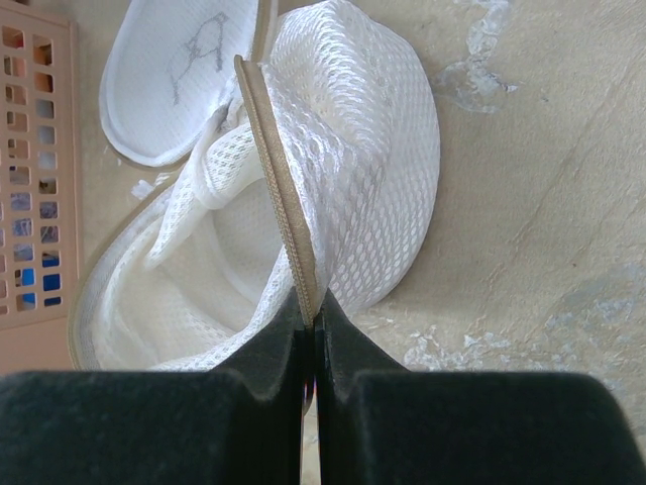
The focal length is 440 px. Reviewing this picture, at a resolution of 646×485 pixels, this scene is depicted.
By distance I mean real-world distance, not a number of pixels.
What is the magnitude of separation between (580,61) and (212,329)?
0.656 feet

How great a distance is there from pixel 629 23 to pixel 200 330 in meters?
0.22

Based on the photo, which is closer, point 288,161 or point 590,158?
point 288,161

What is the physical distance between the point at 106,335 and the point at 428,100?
0.18 m

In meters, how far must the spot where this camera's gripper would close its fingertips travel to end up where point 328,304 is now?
0.03

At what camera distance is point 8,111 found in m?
0.33

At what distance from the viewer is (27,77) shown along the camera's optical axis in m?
0.33

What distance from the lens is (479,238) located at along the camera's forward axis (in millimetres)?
191

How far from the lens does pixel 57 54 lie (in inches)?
13.75

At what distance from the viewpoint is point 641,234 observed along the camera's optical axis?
0.16m

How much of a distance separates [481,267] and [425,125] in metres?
0.07

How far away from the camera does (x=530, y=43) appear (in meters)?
0.17

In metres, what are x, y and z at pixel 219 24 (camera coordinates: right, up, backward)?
(-0.060, 0.125, -0.250)

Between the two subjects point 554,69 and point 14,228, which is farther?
point 14,228

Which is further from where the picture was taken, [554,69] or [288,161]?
[554,69]

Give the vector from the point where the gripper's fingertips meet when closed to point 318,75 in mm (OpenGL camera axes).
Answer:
(2, 82, -18)

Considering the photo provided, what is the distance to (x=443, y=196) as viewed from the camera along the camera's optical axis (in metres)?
0.20

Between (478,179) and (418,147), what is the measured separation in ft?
0.10

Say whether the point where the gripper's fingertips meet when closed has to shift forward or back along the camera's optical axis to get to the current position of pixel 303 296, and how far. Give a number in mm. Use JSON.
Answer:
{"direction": "back", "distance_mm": 33}

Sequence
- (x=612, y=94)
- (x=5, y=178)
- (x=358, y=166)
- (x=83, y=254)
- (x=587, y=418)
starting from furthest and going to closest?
(x=83, y=254)
(x=5, y=178)
(x=612, y=94)
(x=358, y=166)
(x=587, y=418)

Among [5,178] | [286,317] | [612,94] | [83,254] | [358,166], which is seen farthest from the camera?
[83,254]

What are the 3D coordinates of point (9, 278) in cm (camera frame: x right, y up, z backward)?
(-25.0, -2.9, -33.8)

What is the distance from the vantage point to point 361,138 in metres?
0.15

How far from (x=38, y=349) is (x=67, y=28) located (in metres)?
0.27

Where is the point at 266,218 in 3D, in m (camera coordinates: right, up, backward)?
(-0.030, 0.013, -0.233)

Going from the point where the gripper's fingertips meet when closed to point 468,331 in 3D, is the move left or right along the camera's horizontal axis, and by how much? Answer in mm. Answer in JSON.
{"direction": "right", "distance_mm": 70}

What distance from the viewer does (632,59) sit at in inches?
6.14
